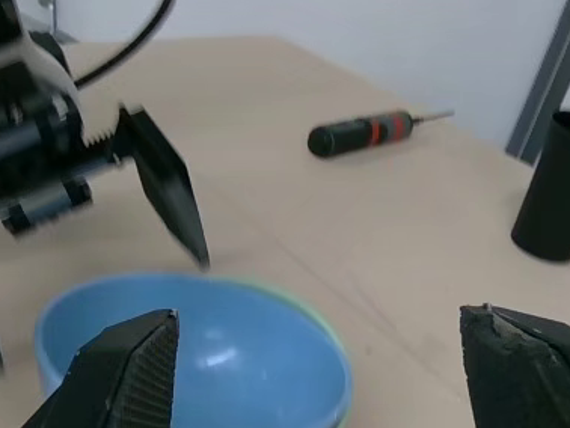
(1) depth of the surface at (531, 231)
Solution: 0.516 metres
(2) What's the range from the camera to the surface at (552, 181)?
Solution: 0.491 metres
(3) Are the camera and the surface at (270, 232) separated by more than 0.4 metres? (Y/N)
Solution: Y
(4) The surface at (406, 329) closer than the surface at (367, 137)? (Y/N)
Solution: Y
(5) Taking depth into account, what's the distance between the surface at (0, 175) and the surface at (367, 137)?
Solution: 0.465 metres
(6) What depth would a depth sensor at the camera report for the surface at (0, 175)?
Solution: 0.220 metres
